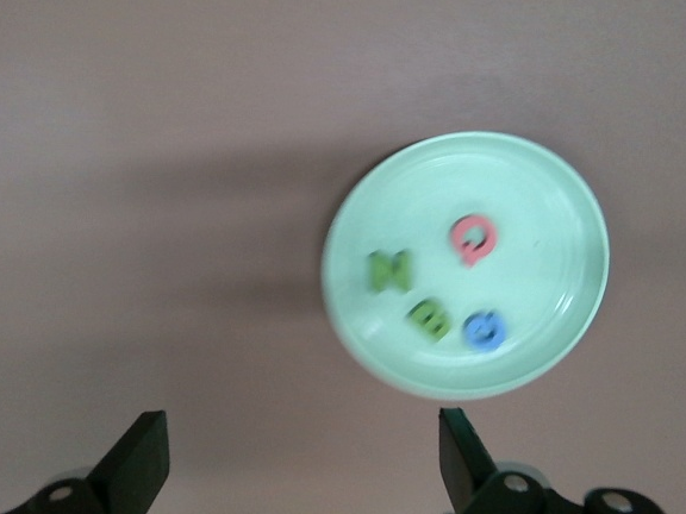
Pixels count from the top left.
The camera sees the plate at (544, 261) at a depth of 13.6 in.
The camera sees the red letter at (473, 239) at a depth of 13.6 in.
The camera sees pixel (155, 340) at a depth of 15.1 in.
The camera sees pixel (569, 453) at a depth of 15.5 in.
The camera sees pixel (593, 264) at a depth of 13.0 in.
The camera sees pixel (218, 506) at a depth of 16.9 in.
